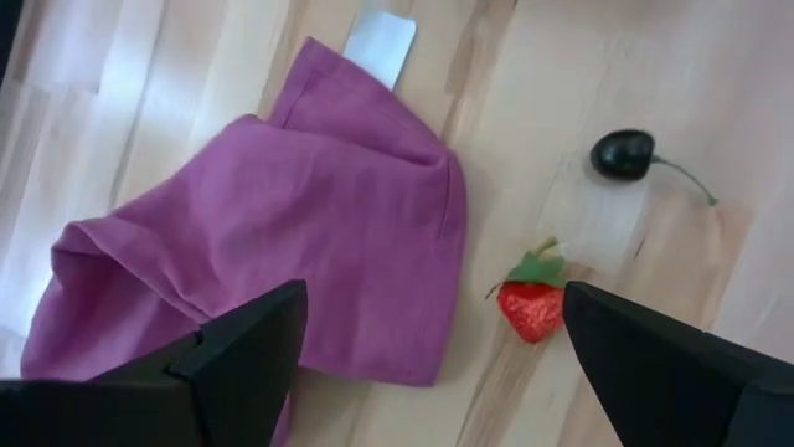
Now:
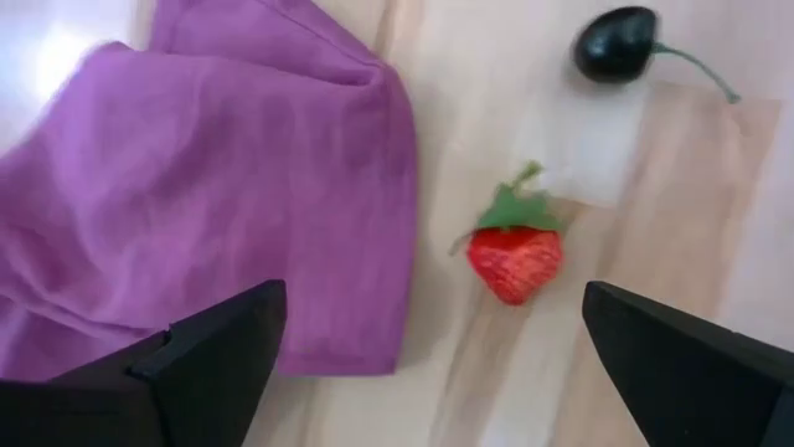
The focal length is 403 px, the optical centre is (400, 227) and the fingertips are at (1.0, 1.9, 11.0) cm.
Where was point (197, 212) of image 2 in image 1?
[297, 247]
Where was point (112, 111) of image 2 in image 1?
[245, 165]
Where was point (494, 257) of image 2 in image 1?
[518, 304]
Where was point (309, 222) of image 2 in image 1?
[378, 263]
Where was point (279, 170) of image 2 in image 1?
[362, 220]
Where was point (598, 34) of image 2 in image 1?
[610, 145]
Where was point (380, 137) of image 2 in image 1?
[439, 205]
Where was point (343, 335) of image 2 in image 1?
[395, 351]
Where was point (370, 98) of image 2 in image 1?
[435, 176]
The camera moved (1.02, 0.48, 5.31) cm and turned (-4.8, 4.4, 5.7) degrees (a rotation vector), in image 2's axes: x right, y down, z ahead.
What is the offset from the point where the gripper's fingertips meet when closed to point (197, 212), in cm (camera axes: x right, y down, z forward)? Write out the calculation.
In image 1: (297, 247)
Lens distortion: small
Corrected for the turn = (297, 247) rotated by (4.8, -4.4, -5.7) degrees = (264, 225)
Parallax in x = 264 − 197 = 67 px
Pixels from centre = 264 − 400 = -136 px
Depth = (focal length × move right − pixels from centre × move ahead) / parallax = (403 × 1.02 − (-136) × 5.31) / 67 = (411.06 − (-722.16)) / 67 = 1133.22 / 67 = 16.9 cm
Right of the camera = (x − centre x) × depth / focal length = (197 − 400) × 16.9 / 403 = -8.5 cm
Down from the camera = (y − centre y) × depth / focal length = (212 − 227) × 16.9 / 403 = -0.6 cm
From the fingertips = (right, down, depth) − fingertips = (-8.5, -0.6, 16.9) − (1.0, 1.9, 11.0) = (-9.5, -2.5, 5.9) cm
Would closing now pinch that exact spot? no
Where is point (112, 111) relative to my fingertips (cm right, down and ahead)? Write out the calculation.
In image 1: (245, 165)
Lens distortion: small
Corrected for the turn = (245, 165) rotated by (4.8, -4.4, -5.7) degrees = (198, 145)
Parallax in x = 198 − 112 = 86 px
Pixels from centre = 198 − 400 = -202 px
Depth = (focal length × move right − pixels from centre × move ahead) / parallax = (403 × 1.02 − (-202) × 5.31) / 86 = (411.06 − (-1072.62)) / 86 = 1483.68 / 86 = 17.3 cm
Right of the camera ≈ -12.6 cm
Down from the camera ≈ -5.0 cm
From the fingertips = (right, down, depth) − fingertips = (-12.6, -5.0, 17.3) − (1.0, 1.9, 11.0) = (-13.6, -6.9, 6.3) cm
Would closing now pinch that exact spot? no
